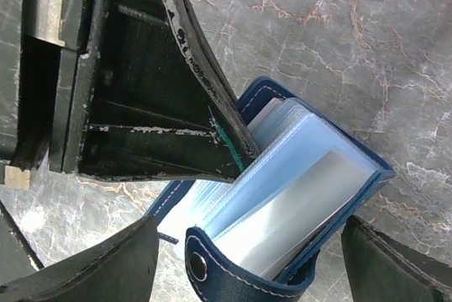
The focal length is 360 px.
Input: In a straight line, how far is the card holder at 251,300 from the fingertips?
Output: 1.4 in
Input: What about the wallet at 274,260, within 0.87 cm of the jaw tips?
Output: nope
